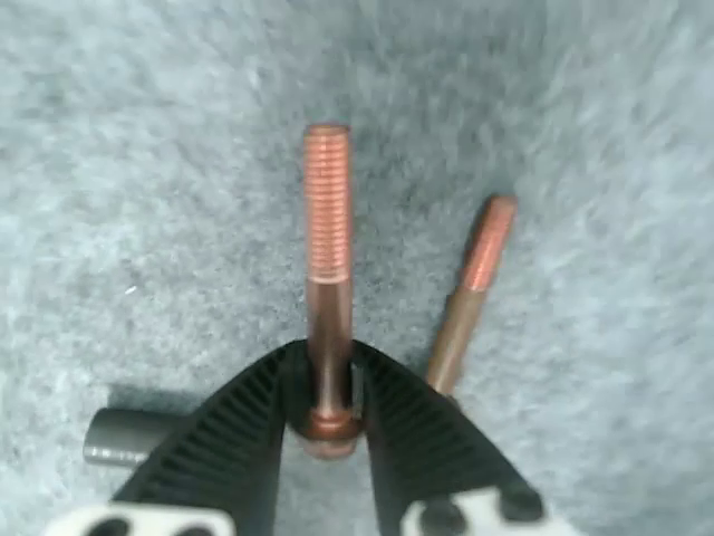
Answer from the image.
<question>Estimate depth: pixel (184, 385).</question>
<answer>About 16.6 centimetres</answer>
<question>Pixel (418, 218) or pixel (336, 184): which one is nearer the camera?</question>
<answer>Pixel (336, 184)</answer>
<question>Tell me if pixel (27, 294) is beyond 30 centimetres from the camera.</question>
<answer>No</answer>
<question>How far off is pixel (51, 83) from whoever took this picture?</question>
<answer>About 13.4 centimetres</answer>
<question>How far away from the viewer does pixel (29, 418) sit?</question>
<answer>About 16.7 centimetres</answer>
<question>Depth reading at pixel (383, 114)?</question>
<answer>About 14.1 centimetres</answer>
